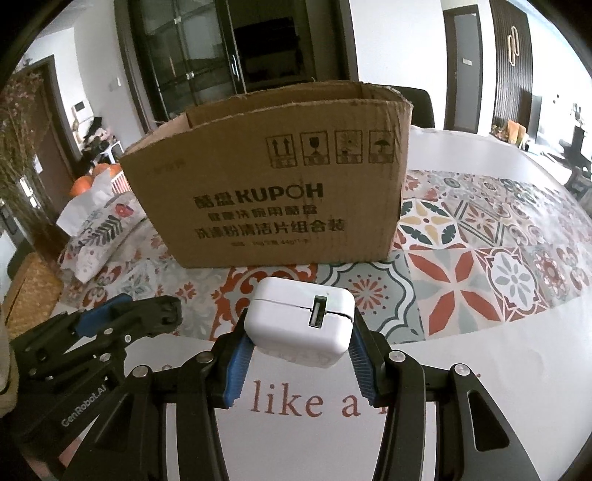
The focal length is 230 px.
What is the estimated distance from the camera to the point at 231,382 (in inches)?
2.69

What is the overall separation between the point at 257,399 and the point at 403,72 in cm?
156.9

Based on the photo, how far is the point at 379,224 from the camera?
0.17m

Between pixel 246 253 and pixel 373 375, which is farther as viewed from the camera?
pixel 246 253

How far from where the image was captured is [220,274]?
0.23 m

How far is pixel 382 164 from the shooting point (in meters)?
0.13

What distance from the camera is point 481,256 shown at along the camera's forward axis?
0.643 feet

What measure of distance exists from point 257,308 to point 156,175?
14.2 cm

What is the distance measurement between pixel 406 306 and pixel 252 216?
148 mm

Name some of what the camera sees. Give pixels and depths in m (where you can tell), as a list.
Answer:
- dark cabinet (207, 55)
- white rectangular case (302, 320): 0.083 m

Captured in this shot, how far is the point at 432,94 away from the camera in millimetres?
993

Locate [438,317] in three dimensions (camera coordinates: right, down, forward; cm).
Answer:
(11.8, 5.3, 16.3)

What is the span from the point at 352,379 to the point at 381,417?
0.04 meters

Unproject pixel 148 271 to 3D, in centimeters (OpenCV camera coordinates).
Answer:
(-19.8, 2.2, 25.1)

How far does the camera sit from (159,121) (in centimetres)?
129.6

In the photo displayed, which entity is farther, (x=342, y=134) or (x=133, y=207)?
(x=133, y=207)

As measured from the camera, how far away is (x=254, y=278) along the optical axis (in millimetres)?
222

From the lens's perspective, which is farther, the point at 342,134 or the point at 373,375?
the point at 342,134
